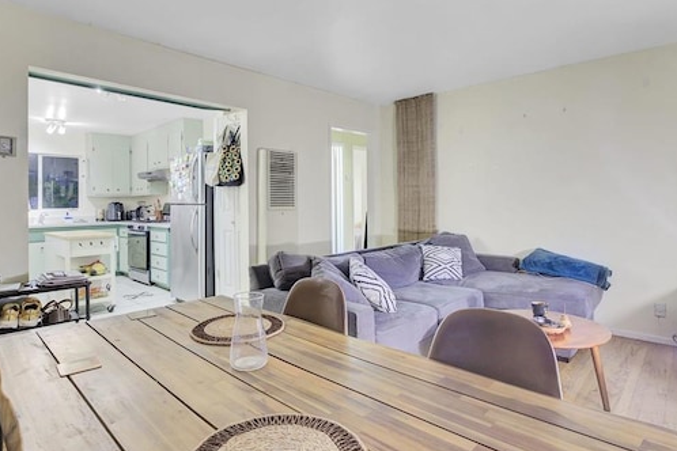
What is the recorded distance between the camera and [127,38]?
2.94 metres

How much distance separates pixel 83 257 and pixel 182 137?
1.94 metres

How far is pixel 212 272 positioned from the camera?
447cm

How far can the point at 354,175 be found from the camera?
6.92 metres

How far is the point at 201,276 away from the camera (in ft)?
14.6

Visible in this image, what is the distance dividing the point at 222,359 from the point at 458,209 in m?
3.88

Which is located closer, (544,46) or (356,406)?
(356,406)

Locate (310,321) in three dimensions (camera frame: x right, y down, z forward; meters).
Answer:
(-0.12, 0.40, 1.74)

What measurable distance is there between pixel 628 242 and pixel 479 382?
337cm

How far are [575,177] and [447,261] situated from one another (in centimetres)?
146

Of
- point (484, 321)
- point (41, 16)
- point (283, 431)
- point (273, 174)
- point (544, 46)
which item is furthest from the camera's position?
point (273, 174)

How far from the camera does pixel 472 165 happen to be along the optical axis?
4.53 metres

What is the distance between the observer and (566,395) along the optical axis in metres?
2.60

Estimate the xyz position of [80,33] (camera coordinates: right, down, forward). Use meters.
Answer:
(-1.78, -1.33, 2.71)

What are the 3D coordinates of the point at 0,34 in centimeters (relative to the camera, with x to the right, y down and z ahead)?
(-206, -117, 239)

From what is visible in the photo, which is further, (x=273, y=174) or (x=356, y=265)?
(x=273, y=174)

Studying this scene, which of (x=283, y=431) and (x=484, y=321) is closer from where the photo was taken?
(x=283, y=431)

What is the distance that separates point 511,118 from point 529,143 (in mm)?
326

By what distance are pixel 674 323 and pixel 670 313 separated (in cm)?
9

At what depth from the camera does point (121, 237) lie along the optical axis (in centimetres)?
623

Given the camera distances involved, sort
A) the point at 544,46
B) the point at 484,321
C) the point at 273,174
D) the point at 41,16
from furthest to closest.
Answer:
1. the point at 273,174
2. the point at 544,46
3. the point at 41,16
4. the point at 484,321

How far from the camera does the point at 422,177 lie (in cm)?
490

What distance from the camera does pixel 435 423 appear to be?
0.87 metres
